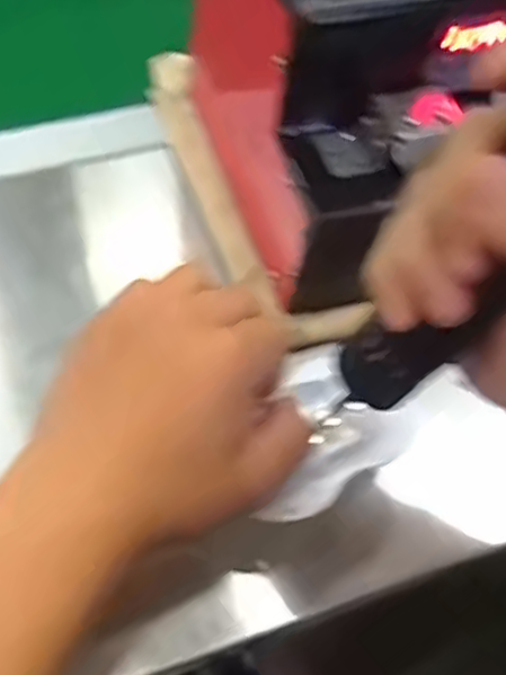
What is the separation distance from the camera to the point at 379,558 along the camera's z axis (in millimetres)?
427

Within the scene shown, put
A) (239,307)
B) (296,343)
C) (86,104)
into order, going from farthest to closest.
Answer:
(86,104) > (296,343) > (239,307)

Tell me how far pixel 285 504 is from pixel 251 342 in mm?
75

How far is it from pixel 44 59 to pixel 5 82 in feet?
0.126

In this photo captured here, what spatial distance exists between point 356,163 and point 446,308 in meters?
0.140

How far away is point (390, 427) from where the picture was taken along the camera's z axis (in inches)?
13.76

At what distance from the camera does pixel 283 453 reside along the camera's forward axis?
30.4 centimetres

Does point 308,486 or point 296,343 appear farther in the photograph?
point 296,343

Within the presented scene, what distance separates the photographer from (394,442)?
34.7cm

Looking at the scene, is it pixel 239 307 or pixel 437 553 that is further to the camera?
pixel 437 553

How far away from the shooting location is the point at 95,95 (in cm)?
55.7

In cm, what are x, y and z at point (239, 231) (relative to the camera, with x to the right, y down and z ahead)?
(-0.8, -6.1, 43.9)

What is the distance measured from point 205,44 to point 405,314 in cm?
27.3

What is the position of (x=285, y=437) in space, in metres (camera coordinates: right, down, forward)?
(0.013, 0.041, 0.310)

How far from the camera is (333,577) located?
434mm

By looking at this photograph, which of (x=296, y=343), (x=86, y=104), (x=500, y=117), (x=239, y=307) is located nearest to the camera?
(x=500, y=117)

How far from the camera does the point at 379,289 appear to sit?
258 millimetres

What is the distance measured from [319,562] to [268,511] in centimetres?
13.3

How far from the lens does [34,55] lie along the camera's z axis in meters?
0.562

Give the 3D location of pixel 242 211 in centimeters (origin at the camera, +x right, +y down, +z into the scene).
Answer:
(-0.6, -7.3, 44.3)

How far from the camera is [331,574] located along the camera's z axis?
0.433m

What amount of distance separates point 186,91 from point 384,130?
0.165m

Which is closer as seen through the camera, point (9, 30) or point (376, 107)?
point (376, 107)
